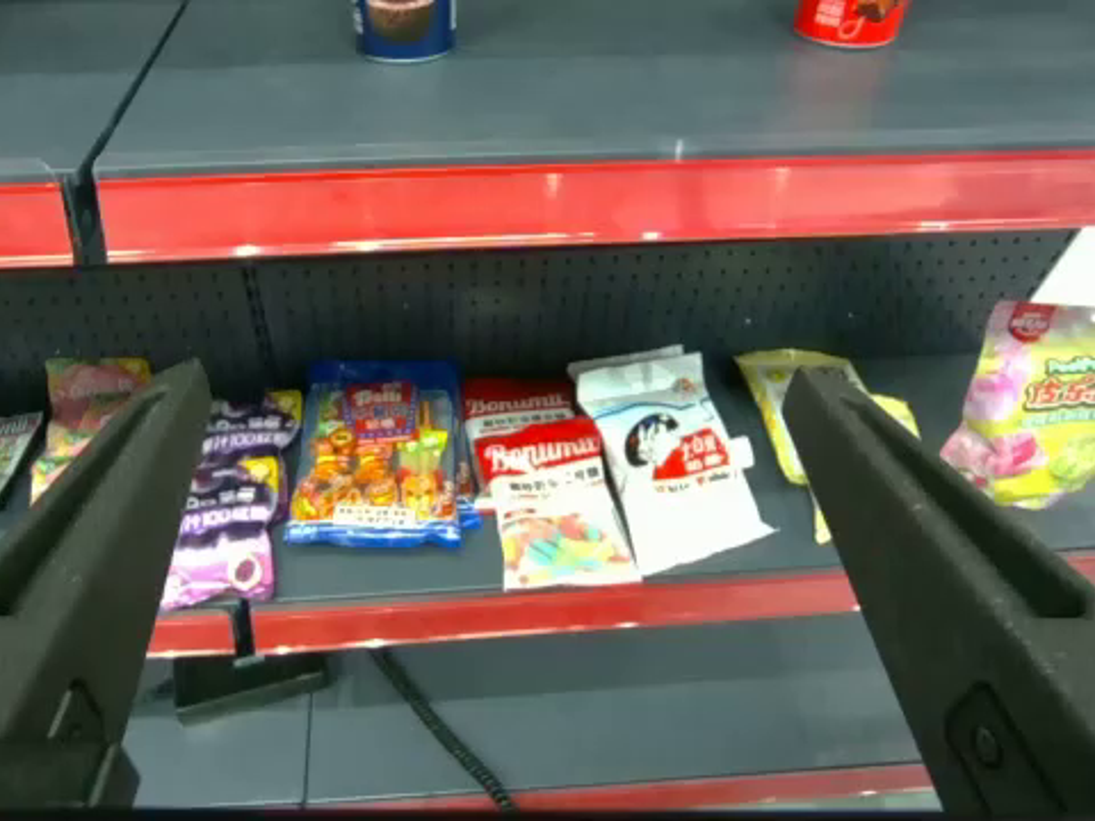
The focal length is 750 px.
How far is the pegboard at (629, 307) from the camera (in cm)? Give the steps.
Real span: about 86.1 cm
Opposite edges: (265, 322), (1033, 291)
Span in pixels = sqrt((1033 - 265)^2 + (322 - 291)^2) = 769 px
Distance = focal length * real span / span in pixels = 750 * 86.1 / 769 = 84.0 cm
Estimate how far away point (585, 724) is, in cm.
99.3
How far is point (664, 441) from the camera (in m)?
0.730
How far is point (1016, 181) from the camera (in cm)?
38.4
